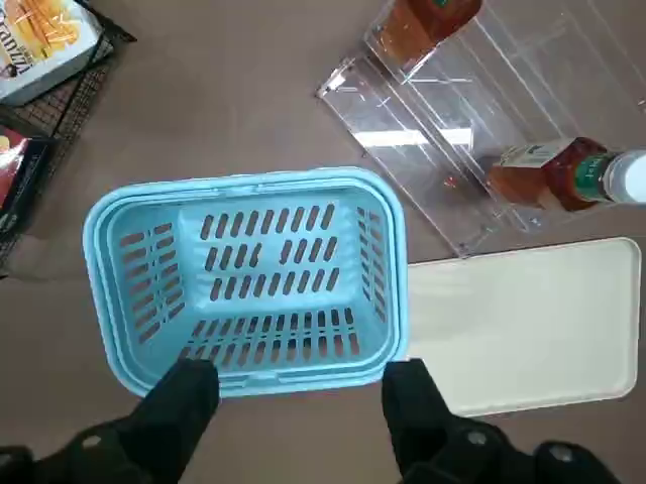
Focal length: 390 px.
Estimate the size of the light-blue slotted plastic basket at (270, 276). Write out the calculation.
Physical size: about 31.9 cm
Edges: (94, 297), (406, 272)
Size in the image = sqrt((406 - 94)^2 + (297 - 272)^2) = 313 px
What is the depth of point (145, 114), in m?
0.532
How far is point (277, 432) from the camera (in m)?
0.633
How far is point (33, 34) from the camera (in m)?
0.465
